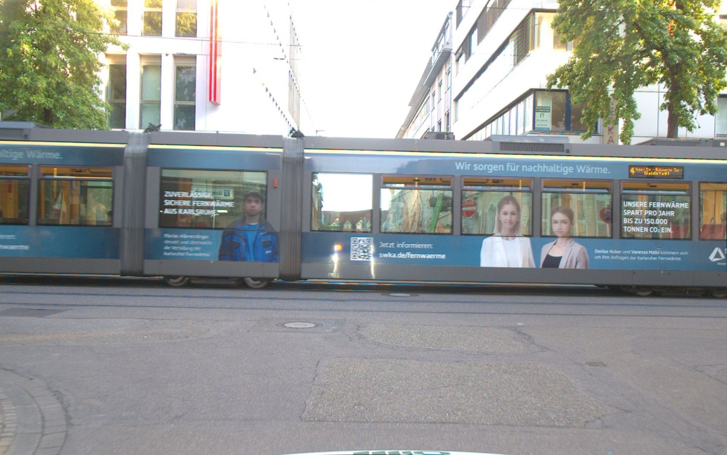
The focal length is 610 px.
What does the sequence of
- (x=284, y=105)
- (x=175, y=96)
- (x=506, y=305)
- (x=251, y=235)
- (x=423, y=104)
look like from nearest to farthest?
(x=506, y=305) → (x=251, y=235) → (x=175, y=96) → (x=284, y=105) → (x=423, y=104)

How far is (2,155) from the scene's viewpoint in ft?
43.4

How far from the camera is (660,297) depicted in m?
14.1

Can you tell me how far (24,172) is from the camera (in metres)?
15.4

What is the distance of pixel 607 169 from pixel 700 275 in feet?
10.0

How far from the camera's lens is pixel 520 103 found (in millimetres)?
26754

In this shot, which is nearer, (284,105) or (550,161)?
(550,161)

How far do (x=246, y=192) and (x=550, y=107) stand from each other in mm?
15895

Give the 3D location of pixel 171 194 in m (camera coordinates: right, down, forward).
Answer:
(-4.32, -0.60, 13.33)

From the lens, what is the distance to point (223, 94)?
78.3 ft

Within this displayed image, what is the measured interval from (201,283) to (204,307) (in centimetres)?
276

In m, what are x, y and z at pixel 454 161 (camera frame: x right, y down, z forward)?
(1.88, -1.31, 13.56)

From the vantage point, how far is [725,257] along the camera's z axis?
13681mm

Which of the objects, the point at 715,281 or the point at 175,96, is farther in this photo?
the point at 175,96

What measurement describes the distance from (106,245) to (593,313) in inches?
398

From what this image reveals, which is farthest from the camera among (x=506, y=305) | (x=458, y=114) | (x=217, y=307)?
(x=458, y=114)

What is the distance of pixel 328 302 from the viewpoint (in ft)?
39.6

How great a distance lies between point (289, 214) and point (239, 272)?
1.63m

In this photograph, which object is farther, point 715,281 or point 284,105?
point 284,105

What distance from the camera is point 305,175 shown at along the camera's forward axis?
13.5 m

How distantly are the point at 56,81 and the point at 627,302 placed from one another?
676 inches

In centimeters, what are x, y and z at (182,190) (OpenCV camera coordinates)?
(-479, -81, 1569)

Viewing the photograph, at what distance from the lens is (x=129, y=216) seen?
1327 cm
